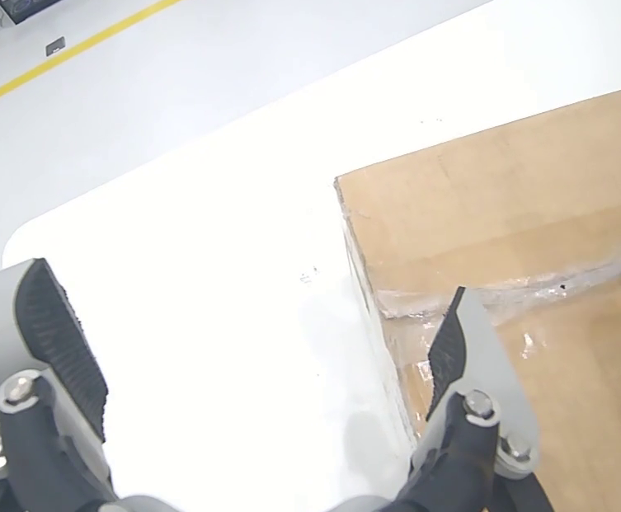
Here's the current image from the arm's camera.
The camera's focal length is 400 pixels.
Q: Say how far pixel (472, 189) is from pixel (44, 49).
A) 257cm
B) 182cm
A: A
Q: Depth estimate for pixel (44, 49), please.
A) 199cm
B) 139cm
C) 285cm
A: A
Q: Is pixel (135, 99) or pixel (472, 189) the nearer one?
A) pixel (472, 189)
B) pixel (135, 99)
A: A
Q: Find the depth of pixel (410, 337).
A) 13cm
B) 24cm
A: B
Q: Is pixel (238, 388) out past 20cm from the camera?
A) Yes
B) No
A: A
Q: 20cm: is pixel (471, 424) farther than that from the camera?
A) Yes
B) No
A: B
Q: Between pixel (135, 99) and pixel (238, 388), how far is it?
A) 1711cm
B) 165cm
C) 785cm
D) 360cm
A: B
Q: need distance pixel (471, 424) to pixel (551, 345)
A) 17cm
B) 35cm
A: A
